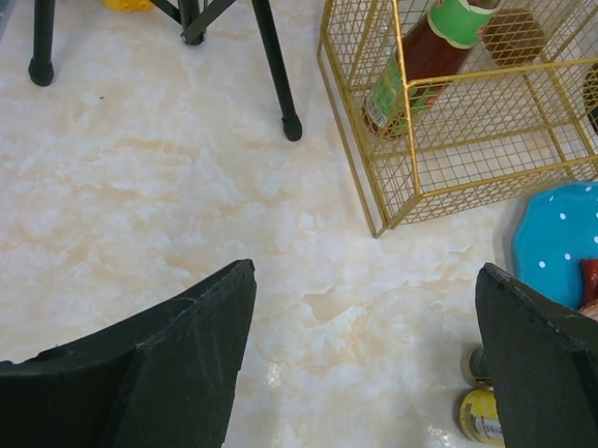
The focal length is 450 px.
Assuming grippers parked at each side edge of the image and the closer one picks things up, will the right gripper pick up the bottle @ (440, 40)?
Yes.
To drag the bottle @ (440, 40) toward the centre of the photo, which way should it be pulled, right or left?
Left.
